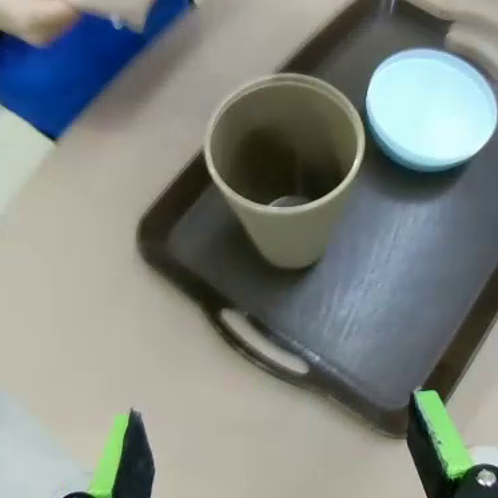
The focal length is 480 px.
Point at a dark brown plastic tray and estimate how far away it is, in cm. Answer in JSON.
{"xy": [389, 317], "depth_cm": 39.8}
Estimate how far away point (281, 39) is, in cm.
48.1
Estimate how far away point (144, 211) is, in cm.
42.2
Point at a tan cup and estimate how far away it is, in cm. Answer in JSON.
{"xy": [285, 138], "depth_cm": 33.0}
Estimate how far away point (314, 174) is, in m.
0.380
